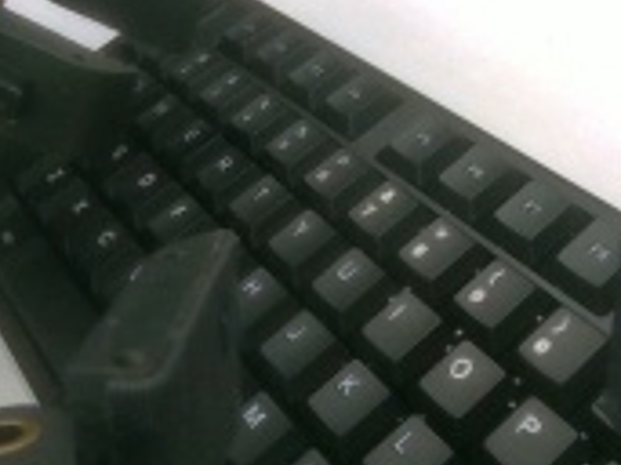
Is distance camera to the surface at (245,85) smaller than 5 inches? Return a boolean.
false
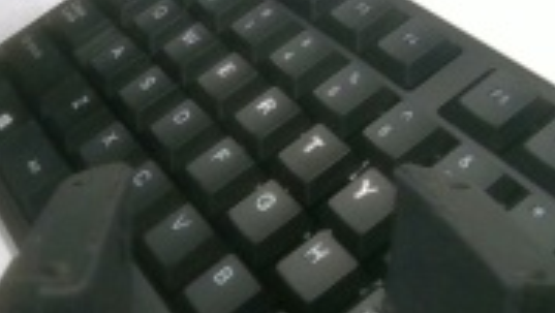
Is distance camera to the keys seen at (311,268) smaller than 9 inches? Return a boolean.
true
